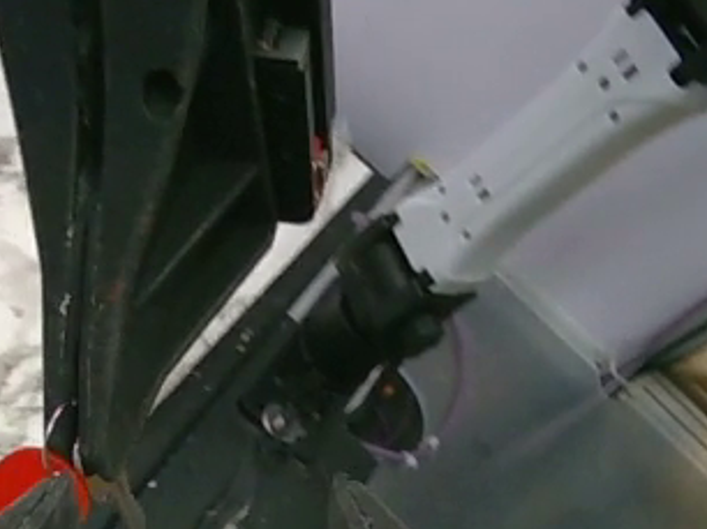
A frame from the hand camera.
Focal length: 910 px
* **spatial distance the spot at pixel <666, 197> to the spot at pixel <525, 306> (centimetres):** 16
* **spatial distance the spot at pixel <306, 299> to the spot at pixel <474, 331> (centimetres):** 19
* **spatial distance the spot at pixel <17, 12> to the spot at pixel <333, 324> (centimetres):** 52
